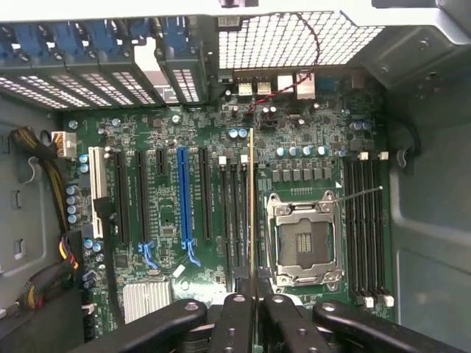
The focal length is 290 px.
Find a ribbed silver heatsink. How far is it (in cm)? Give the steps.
Position in the image: (148, 300)
Edge pixels: (123, 304), (172, 297)
Size in pixels = √((172 − 123)² + (304 − 297)²) = 49 px
Real size ≈ 4.7 cm
Depth = focal length × real size / size in pixels = 290 × 4.7 / 49 = 27.8 cm
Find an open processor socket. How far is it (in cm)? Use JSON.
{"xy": [303, 238], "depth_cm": 29.0}
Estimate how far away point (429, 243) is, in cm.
24.7
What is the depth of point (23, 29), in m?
0.16
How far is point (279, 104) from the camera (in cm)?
29.1
